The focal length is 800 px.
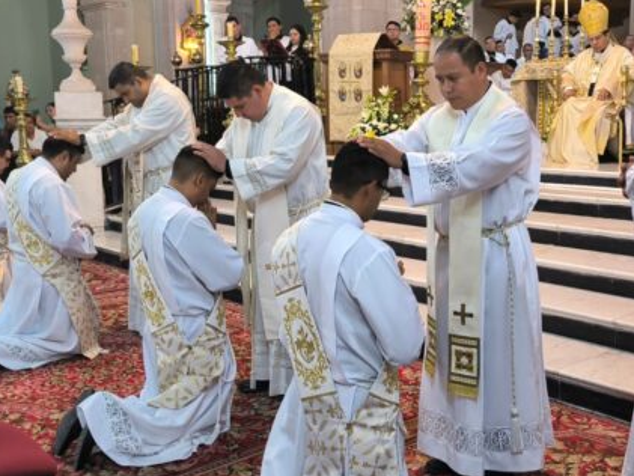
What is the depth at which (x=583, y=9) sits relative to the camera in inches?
359

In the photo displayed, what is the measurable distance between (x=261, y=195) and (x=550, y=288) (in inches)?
91.7

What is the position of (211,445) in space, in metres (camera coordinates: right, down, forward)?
(-0.50, 0.99, 3.88)

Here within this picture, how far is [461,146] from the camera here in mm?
3182

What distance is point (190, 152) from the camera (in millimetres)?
3719

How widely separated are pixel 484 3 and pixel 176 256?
51.8 feet

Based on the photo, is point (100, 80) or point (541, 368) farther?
point (100, 80)

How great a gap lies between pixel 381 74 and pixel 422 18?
17.7 feet

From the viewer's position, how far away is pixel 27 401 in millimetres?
4609

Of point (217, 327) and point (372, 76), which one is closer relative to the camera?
point (217, 327)

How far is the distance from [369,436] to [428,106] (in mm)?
3902

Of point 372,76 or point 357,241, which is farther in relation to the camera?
point 372,76

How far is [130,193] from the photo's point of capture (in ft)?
21.1

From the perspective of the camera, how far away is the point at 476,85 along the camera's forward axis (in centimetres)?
324

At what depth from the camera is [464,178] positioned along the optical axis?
3096mm

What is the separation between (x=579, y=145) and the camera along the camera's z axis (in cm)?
870

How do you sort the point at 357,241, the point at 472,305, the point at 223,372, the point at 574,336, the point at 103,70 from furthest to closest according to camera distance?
the point at 103,70 > the point at 574,336 > the point at 223,372 > the point at 472,305 > the point at 357,241

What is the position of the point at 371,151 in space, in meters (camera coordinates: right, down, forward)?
(0.19, -0.31, 2.81)

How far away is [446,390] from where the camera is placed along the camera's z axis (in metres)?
3.34

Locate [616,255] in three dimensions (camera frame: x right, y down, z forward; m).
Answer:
(2.27, 0.13, 5.88)

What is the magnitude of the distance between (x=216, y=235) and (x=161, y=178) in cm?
230

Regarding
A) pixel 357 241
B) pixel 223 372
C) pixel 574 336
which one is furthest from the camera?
pixel 574 336

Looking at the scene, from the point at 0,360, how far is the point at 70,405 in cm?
89
